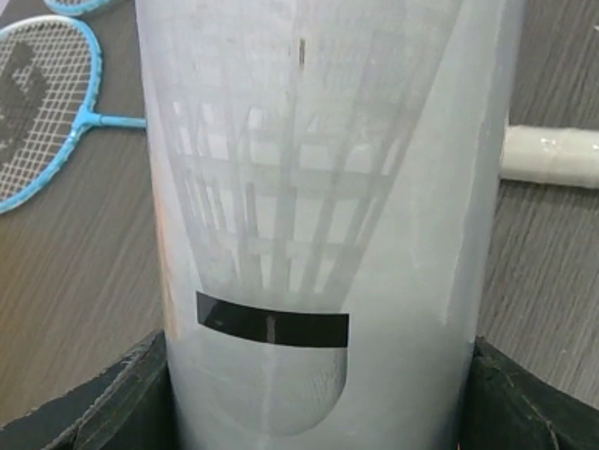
(1) i need the depth for the point at (280, 410)
I need it in inches. A rough figure will do.
Solution: approximately 4 in
(2) In terms of depth, which comes first from the camera: the point at (494, 98) or the point at (6, 22)?
Solution: the point at (494, 98)
(3) Compute the depth of the point at (398, 2) in camera coordinates. I need it in inches. A rough figure will do.
Solution: approximately 3 in
